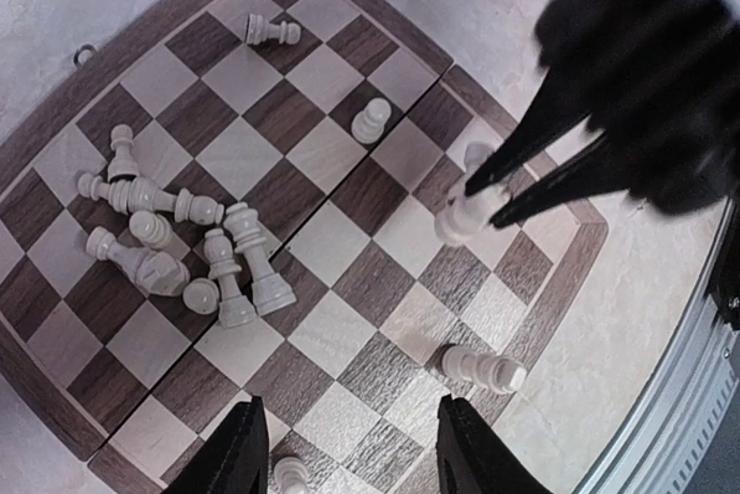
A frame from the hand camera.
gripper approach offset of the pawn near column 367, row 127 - 5.4 inches
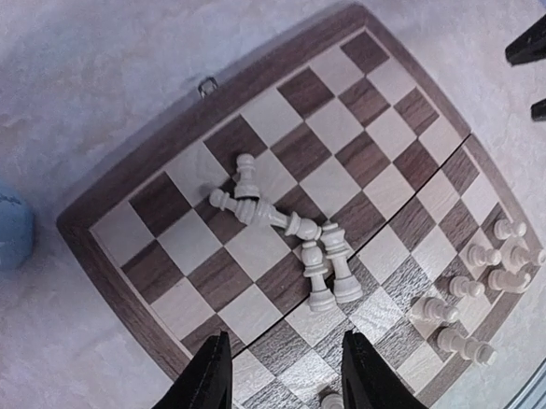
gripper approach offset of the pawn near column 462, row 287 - 3.5 inches
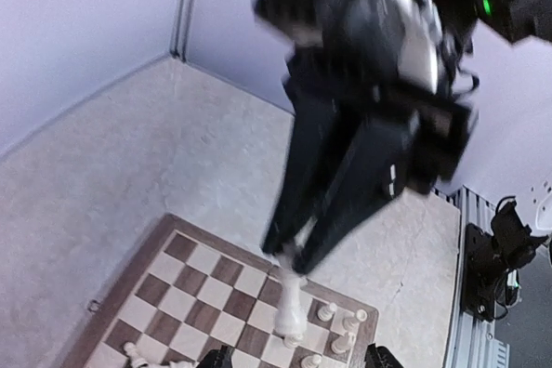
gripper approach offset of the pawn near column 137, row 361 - 3.9 inches
